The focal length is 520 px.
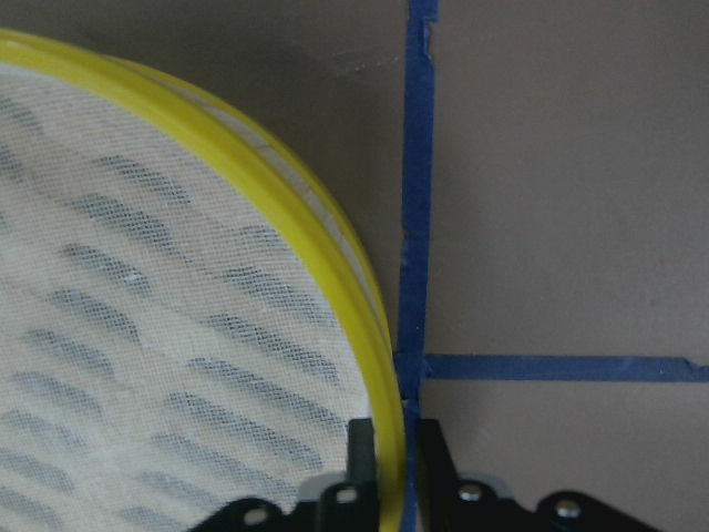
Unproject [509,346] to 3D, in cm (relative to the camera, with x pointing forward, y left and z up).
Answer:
(18.6, -5.5, -2.9)

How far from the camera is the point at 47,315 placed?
16.3cm

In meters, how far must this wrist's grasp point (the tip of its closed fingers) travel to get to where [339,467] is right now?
0.022

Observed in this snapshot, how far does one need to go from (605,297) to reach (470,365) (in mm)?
53

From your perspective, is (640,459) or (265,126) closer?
(265,126)

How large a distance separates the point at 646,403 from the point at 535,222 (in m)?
0.082

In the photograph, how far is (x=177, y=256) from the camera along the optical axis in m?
0.157

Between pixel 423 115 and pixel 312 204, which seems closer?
pixel 312 204

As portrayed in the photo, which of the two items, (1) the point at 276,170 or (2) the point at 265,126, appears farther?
(2) the point at 265,126

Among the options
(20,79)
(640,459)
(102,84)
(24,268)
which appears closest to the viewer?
(102,84)

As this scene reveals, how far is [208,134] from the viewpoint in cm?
11.9

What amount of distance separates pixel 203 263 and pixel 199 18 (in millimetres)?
78

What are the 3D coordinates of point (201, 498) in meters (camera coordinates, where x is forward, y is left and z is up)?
(0.174, 0.053, -0.078)

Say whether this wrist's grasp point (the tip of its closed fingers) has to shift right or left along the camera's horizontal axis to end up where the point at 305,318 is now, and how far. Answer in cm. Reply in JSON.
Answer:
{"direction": "left", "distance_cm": 2.8}

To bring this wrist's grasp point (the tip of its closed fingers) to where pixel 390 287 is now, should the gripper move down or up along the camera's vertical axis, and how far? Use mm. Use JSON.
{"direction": "up", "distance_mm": 50}

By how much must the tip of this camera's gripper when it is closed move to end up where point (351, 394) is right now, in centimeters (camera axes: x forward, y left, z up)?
(0.2, 1.3, 1.7)

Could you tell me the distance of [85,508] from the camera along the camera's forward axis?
17.5cm

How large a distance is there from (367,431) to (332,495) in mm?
34

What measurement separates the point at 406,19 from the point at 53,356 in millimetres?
155

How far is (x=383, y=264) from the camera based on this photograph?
180 mm

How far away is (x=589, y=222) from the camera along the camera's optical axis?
175mm

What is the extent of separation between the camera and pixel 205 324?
0.163 m

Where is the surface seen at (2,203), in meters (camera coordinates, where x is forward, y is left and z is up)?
(0.152, 0.105, 0.019)

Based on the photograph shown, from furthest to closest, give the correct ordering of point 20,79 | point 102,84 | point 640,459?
1. point 640,459
2. point 20,79
3. point 102,84

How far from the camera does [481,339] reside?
18.6 cm

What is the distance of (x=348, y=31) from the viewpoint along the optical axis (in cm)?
16.3

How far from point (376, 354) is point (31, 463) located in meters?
0.129
